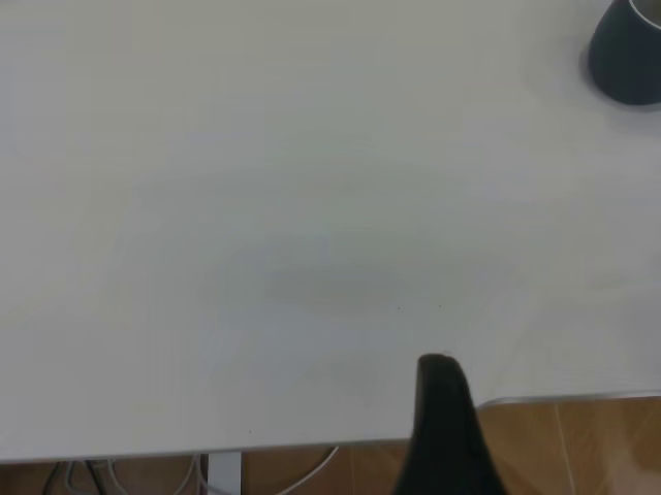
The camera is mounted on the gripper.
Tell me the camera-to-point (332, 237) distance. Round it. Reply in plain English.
Roughly 20 inches from the viewpoint.
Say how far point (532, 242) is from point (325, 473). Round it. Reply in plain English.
It comes to 33 inches.
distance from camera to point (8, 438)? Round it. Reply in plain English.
It's roughly 17 inches from the lens.
